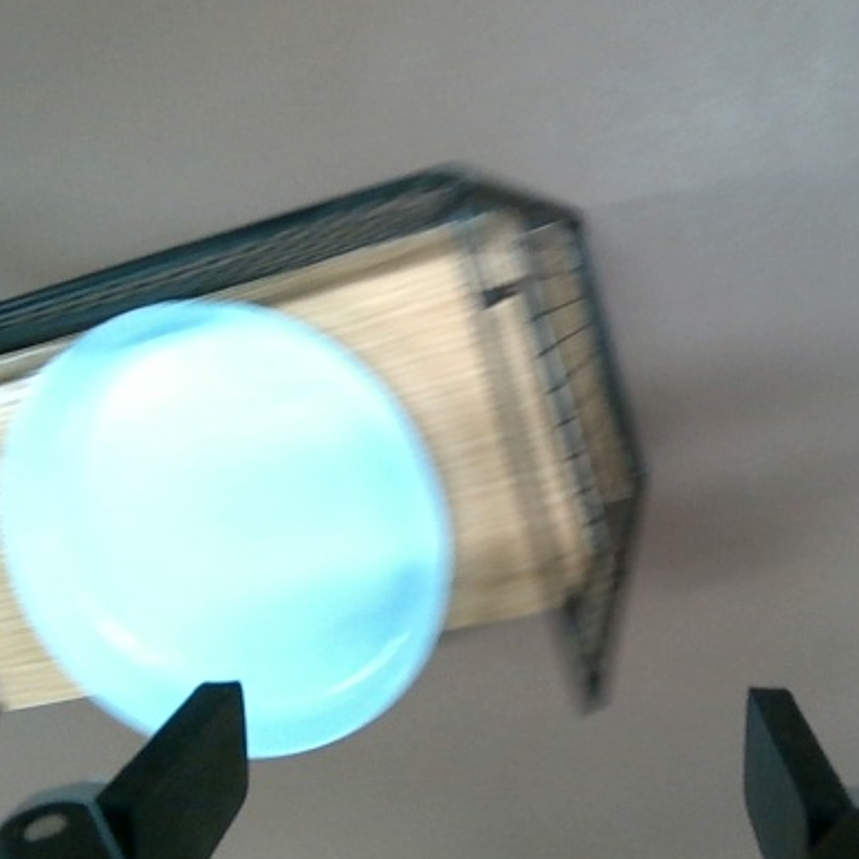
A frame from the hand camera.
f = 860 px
- distance gripper fingertips→the plate at column 227, row 527? Answer in cm. Return JSON.
- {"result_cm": 22}
